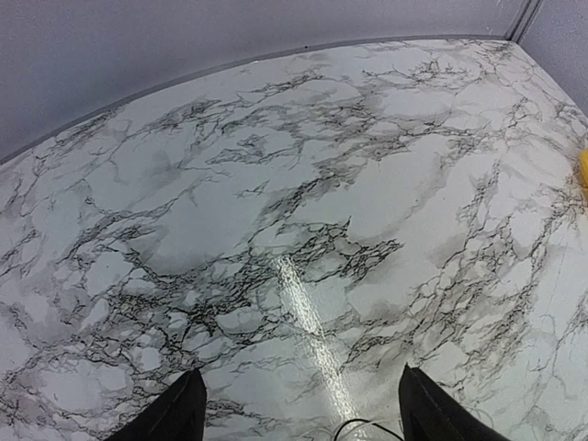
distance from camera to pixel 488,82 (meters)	0.416
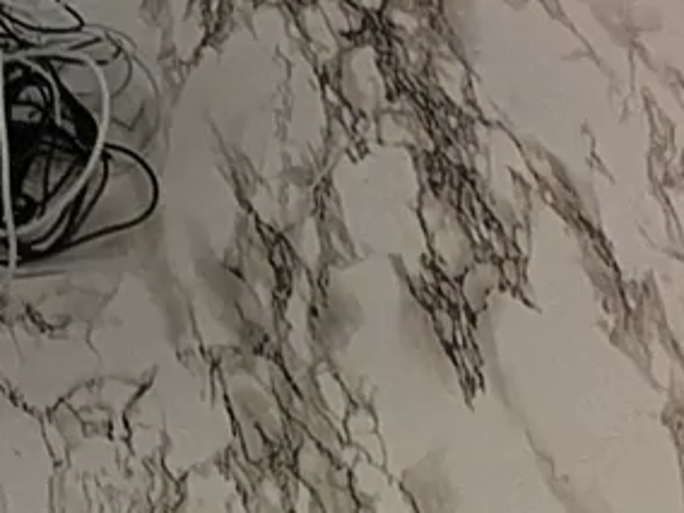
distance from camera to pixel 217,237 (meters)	0.351
